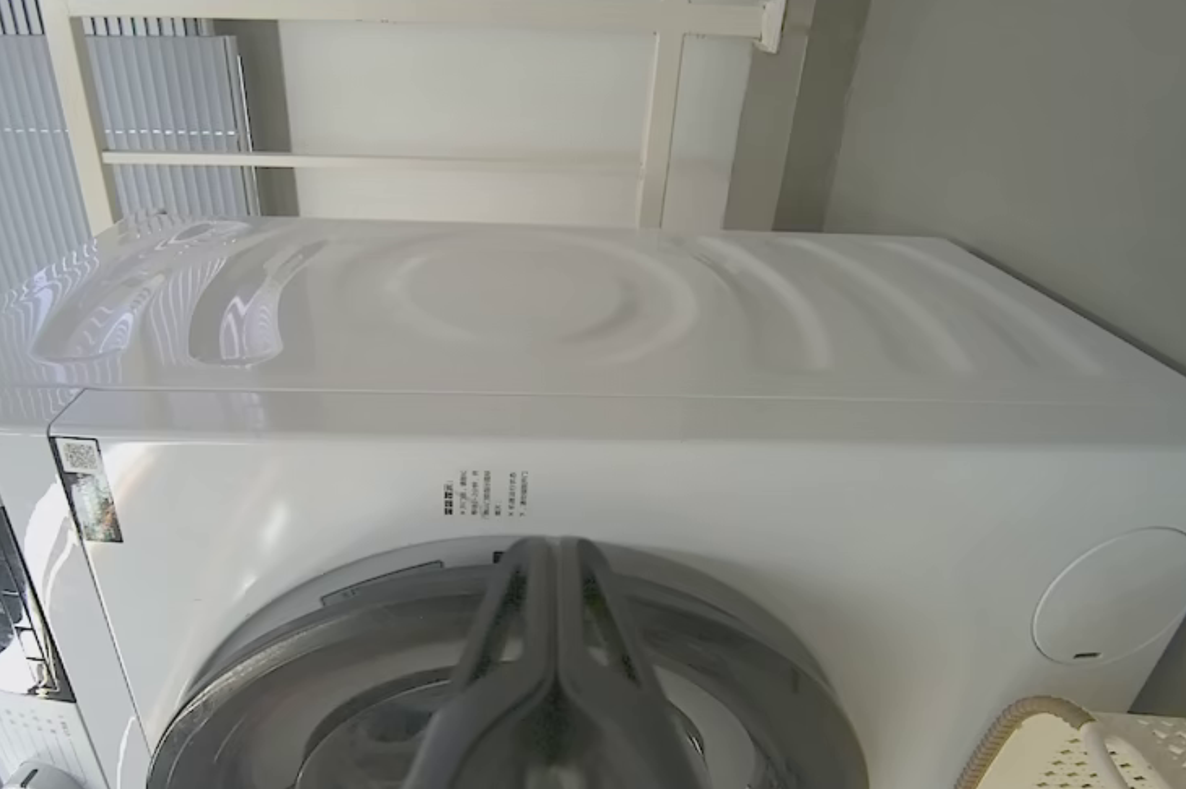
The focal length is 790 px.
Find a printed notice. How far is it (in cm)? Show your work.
Location: (484, 491)
Edges: (441, 494), (530, 494)
Apparent size = 530 - 441 = 89 px
Real size: about 4.6 cm
Depth = focal length * real size / apparent size = 790 * 4.6 / 89 = 40.8 cm
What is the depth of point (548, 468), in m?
0.404
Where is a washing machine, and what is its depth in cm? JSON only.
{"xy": [216, 458], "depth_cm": 39.5}
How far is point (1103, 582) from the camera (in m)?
0.447
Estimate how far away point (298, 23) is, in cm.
104.9
